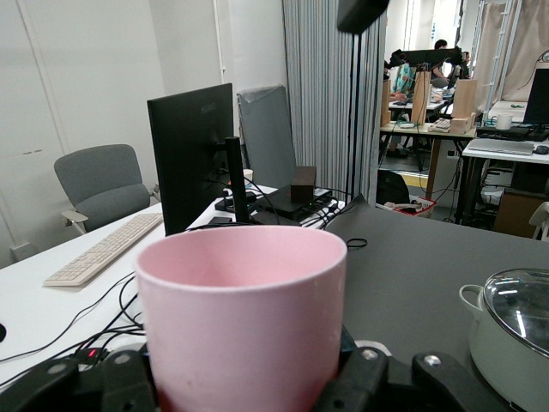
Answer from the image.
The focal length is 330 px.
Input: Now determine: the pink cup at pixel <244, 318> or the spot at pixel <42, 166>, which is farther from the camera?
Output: spot at pixel <42, 166>
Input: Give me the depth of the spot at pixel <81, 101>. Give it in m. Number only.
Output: 2.08
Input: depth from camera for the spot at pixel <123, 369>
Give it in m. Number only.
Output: 0.11
